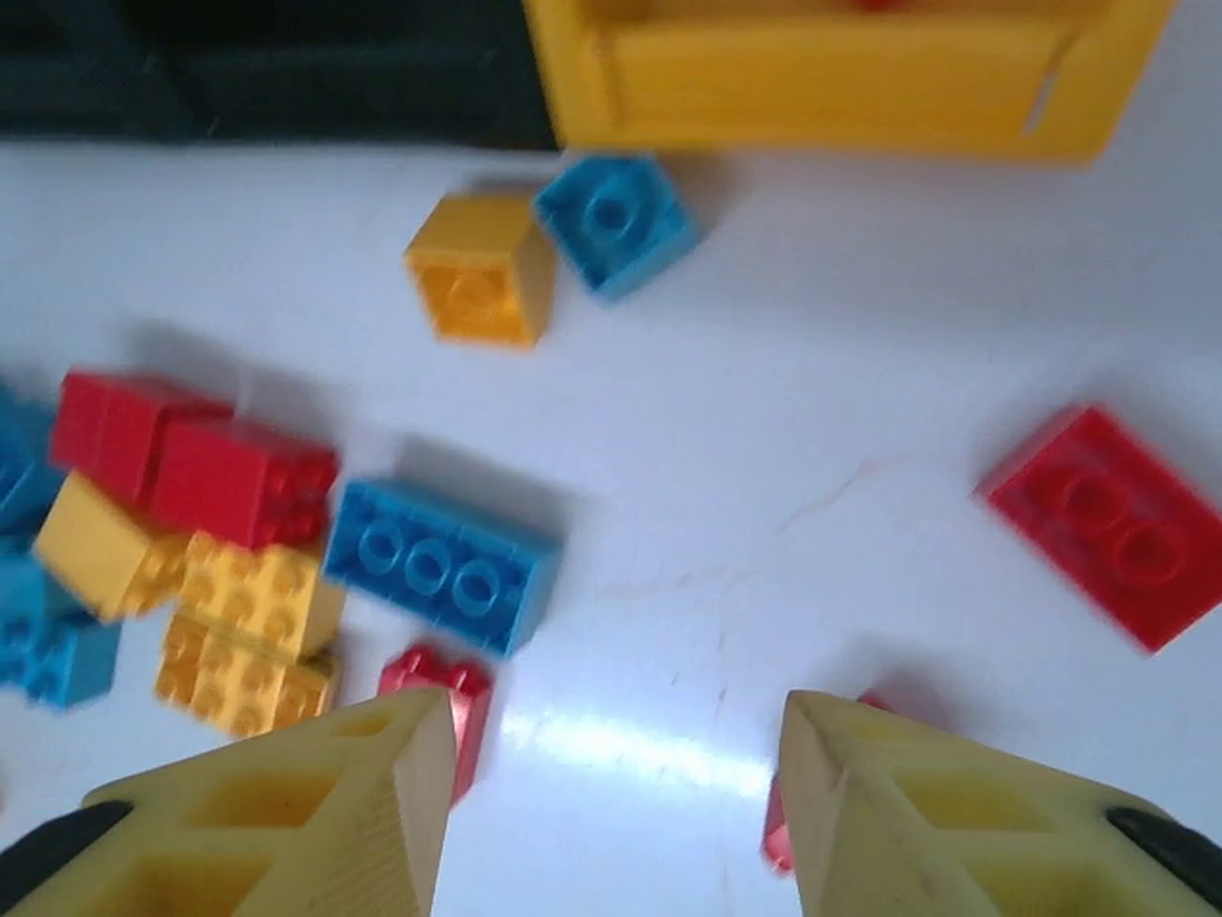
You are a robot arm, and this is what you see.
Along the camera's viewing axis, the red plastic brick near x=1096, y=501 is 16.5 centimetres out.
Along the camera's viewing axis, the red lego near x=417, y=669 is 22.8 centimetres out.
Along the camera's viewing axis, the yellow-orange brick near x=107, y=553 is 23.5 centimetres out.
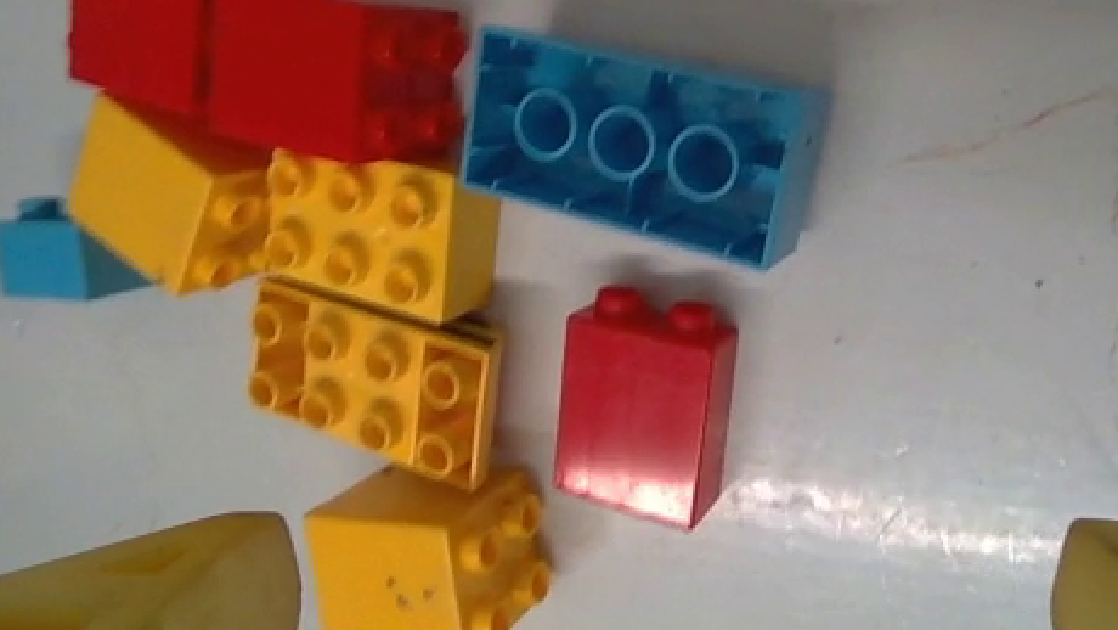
Along the camera's viewing axis, the small yellow brick near x=394, y=237 is 19.9 centimetres out.
Along the camera's viewing axis, the red lego near x=650, y=375 is 18.5 centimetres out.
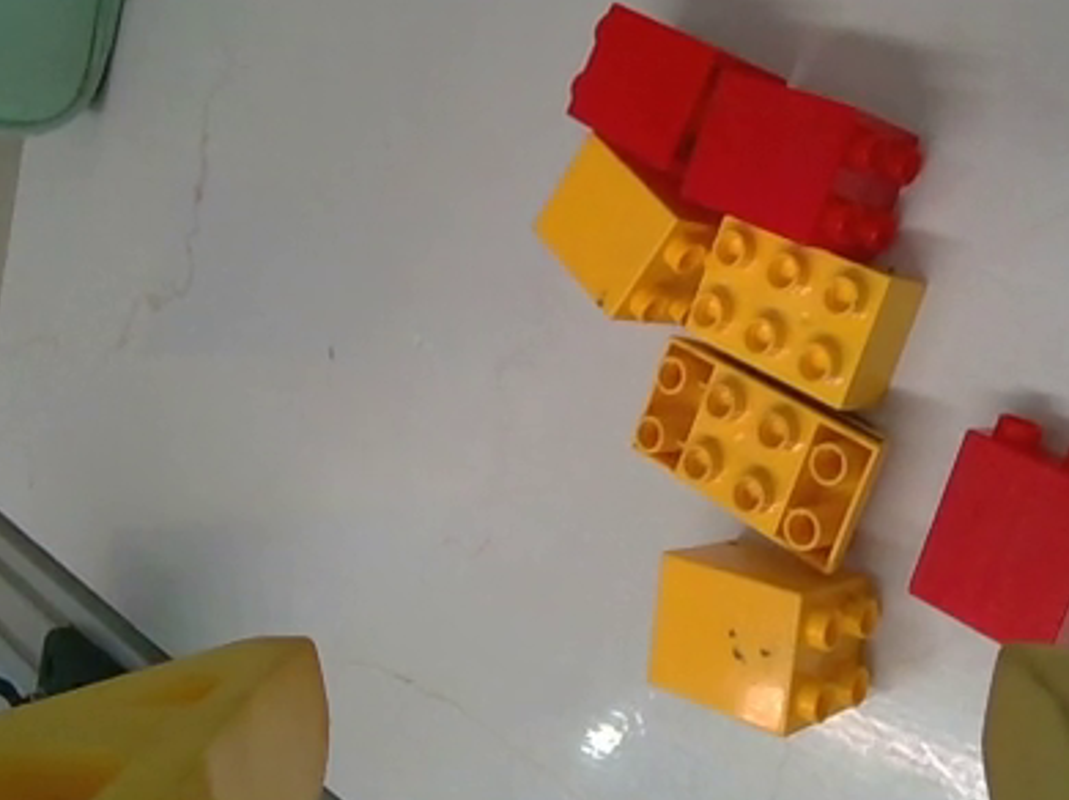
Along the camera's viewing axis, the red lego near x=1021, y=535 is 21.5 centimetres out.
Along the camera's viewing axis, the small yellow brick near x=807, y=316 is 24.6 centimetres out.
